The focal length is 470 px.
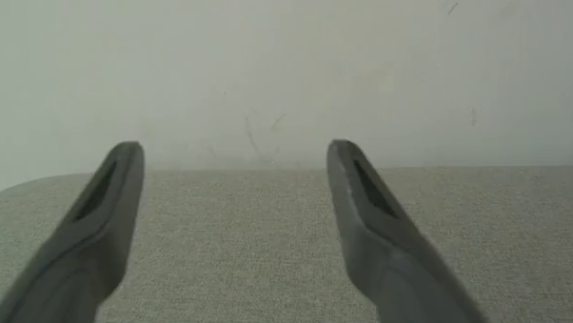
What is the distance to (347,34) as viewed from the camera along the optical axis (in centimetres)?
51.9

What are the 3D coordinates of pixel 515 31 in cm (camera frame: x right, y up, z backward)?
(24.2, 13.7, -49.5)

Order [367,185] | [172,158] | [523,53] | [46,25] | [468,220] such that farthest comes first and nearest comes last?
[172,158] > [46,25] > [523,53] > [468,220] > [367,185]

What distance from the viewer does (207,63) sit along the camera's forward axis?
0.56 meters

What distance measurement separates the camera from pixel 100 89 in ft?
1.97

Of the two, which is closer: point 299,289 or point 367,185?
point 367,185

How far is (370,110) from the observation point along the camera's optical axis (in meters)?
0.57

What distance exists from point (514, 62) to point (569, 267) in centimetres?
27.9

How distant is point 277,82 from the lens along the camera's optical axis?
1.846 ft

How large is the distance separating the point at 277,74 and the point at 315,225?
0.24 meters

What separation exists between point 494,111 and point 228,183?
0.32 metres

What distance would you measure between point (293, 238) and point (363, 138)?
260 millimetres

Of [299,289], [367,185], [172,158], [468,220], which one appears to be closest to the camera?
[367,185]

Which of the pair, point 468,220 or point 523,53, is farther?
point 523,53

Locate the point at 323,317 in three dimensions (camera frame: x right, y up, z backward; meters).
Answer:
(0.020, -0.089, -0.288)

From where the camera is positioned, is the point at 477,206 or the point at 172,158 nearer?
the point at 477,206

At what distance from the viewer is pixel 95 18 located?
21.53 inches

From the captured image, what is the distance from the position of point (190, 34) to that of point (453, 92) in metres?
0.31

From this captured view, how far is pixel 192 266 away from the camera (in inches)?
13.45

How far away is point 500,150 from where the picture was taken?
0.57m

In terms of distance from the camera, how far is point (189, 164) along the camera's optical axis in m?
0.65

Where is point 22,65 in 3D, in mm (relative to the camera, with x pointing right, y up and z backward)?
(-359, 127, -597)

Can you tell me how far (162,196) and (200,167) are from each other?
211mm
